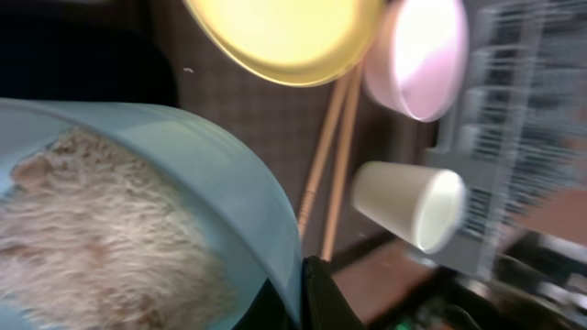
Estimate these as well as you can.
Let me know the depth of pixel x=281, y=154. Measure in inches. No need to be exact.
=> 10
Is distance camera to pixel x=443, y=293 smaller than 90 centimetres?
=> yes
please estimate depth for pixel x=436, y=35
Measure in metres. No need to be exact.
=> 0.30
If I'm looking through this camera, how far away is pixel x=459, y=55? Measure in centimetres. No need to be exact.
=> 31
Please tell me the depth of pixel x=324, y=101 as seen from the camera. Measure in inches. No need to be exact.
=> 11
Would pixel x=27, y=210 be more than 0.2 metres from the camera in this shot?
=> no
